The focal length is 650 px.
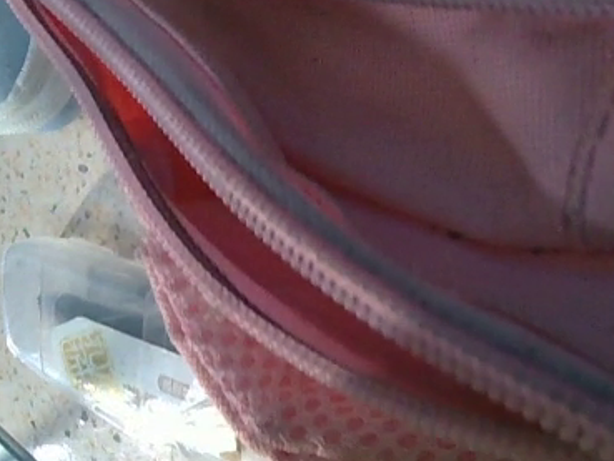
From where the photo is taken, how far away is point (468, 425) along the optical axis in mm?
68

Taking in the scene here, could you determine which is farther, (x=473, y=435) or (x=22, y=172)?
(x=22, y=172)

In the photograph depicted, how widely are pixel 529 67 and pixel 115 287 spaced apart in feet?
0.46

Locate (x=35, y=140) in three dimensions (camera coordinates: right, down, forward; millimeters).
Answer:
(-87, -28, 219)

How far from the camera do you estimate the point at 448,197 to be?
0.08 meters

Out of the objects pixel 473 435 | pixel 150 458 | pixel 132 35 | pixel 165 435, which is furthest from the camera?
pixel 150 458

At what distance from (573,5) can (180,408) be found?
128 mm

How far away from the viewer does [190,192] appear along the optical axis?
8.9 centimetres

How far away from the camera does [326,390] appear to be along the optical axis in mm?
79

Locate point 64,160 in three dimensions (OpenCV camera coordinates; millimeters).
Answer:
(-75, -21, 211)

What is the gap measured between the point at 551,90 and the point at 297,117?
1.33 inches

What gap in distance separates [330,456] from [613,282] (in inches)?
1.55

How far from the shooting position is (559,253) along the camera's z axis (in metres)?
0.07

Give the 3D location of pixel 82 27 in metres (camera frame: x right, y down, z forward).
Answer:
(-0.031, -0.028, 0.096)

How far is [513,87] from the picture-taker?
76mm

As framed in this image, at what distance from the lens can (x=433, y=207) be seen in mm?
80

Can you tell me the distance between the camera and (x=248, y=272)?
83 millimetres

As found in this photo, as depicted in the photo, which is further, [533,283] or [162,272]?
[162,272]

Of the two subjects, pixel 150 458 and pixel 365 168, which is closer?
pixel 365 168

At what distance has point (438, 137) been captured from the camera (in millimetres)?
81

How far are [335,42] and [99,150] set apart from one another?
0.13m

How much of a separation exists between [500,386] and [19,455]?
0.23 m

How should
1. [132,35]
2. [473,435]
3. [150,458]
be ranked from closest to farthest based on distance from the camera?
[473,435]
[132,35]
[150,458]
